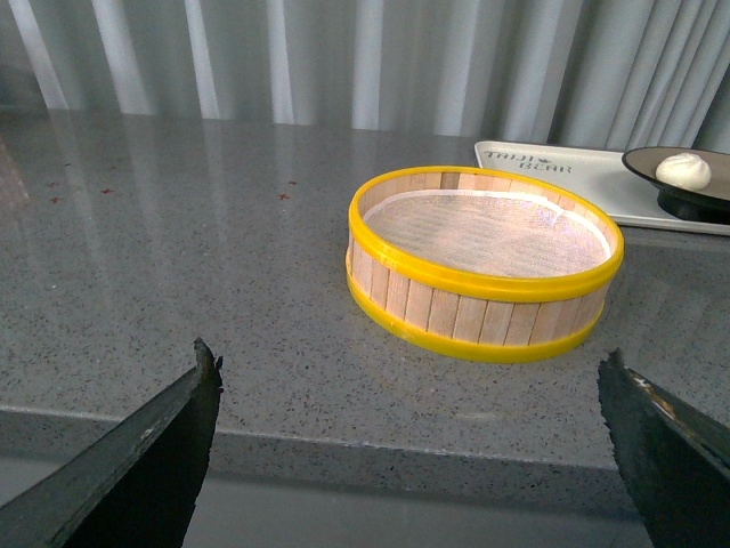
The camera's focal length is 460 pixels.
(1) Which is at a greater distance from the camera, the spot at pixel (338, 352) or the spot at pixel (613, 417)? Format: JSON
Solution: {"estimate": "spot at pixel (338, 352)"}
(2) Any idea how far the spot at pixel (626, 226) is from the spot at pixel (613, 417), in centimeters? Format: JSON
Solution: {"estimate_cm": 51}
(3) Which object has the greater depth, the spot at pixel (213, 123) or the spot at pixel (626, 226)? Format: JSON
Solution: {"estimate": "spot at pixel (213, 123)"}
